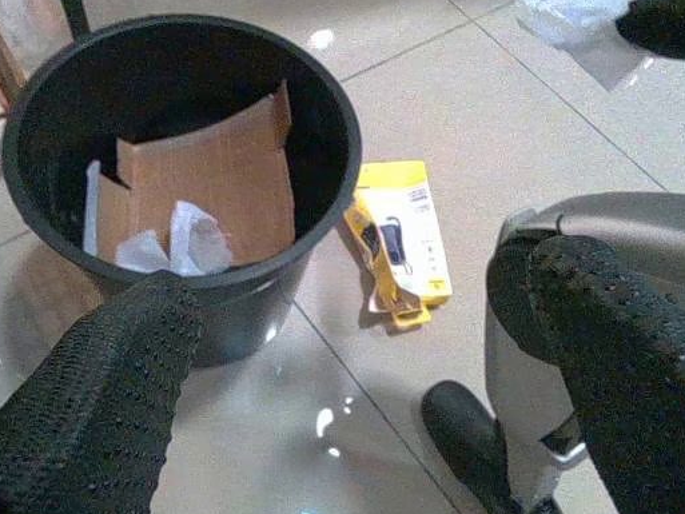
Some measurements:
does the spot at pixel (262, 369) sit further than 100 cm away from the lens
no
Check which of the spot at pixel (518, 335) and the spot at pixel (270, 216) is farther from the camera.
the spot at pixel (270, 216)
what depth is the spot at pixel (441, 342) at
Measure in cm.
65.1 cm
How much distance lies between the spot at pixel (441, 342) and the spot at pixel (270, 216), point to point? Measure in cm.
28.6 cm
